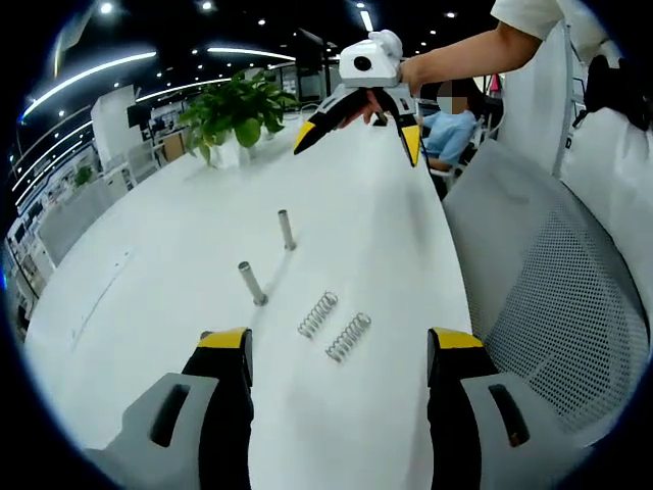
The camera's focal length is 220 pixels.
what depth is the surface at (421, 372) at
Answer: 6.2 in.
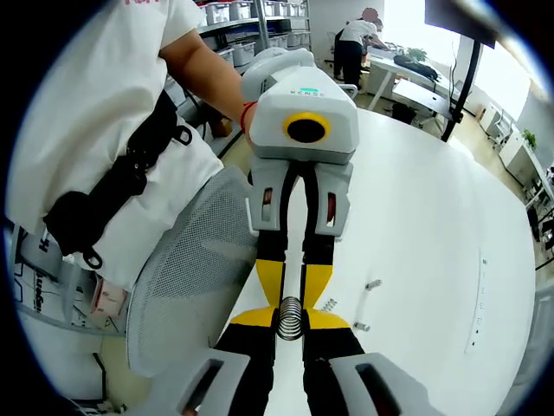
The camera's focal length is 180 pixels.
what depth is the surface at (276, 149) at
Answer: 4.8 in.
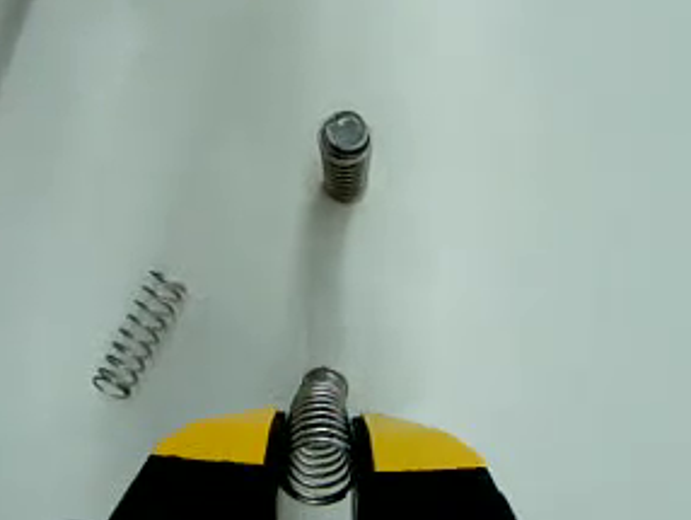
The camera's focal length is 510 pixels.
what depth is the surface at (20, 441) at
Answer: 7.1 in.
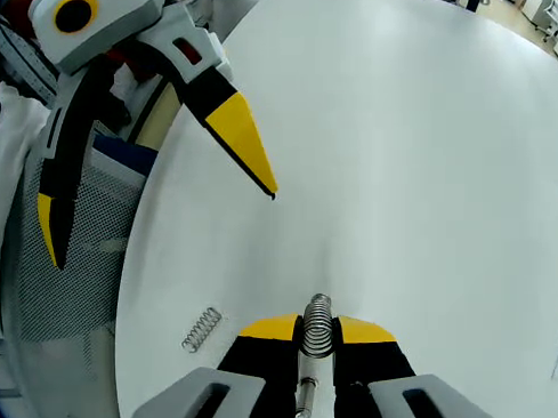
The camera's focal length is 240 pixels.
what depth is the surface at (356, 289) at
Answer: 7.6 in.
